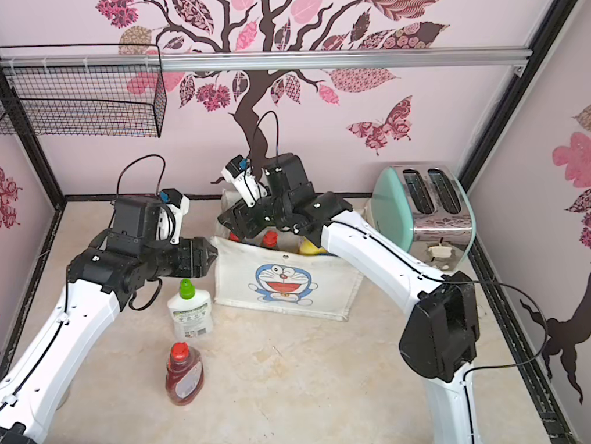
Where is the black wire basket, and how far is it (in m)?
(121, 85), 0.959 m
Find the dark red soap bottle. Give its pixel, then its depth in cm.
(184, 375), 77.4 cm
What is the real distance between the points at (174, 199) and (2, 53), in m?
0.586
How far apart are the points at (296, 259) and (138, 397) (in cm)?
43.7
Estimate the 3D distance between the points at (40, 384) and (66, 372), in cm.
3.6
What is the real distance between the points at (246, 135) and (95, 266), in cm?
70.8
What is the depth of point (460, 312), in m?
0.549
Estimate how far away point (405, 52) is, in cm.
95.8
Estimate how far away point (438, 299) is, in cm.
58.4
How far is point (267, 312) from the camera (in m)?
0.991
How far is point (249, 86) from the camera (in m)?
1.031
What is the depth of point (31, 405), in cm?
41.9
